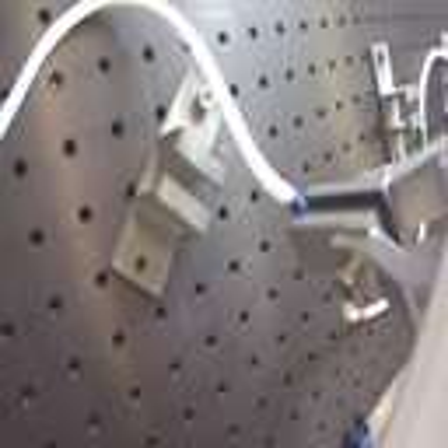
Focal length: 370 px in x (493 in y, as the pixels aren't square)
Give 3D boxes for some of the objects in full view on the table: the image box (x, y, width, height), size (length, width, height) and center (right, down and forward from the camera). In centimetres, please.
- gray metal bracket: [112, 74, 112, 224], [8.6, 3.0, 2.9], [-2.1, -1.6, 17.8] cm

